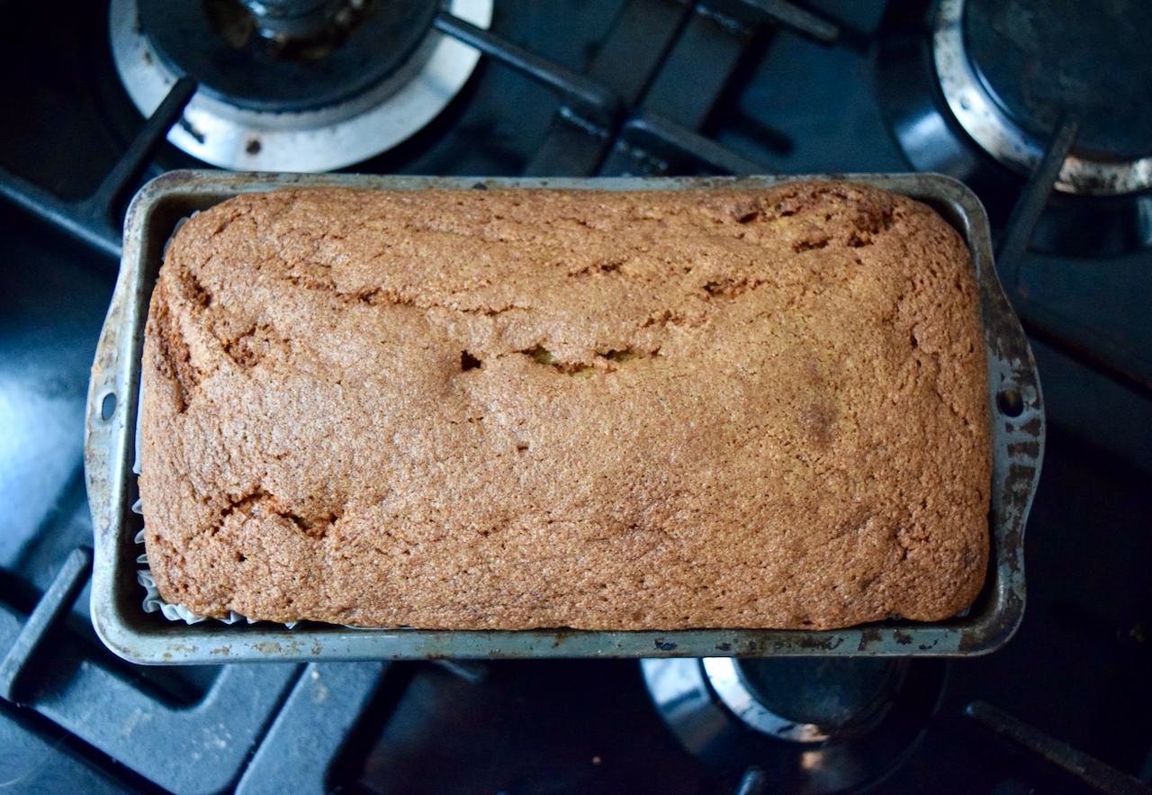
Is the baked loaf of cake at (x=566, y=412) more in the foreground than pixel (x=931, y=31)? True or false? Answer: true
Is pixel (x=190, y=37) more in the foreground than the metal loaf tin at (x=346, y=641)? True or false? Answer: false
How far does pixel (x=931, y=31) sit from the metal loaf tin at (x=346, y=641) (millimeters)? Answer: 273 mm
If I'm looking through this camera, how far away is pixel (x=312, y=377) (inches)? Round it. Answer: 10 in
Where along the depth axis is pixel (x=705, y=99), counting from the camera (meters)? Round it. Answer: 0.31 m
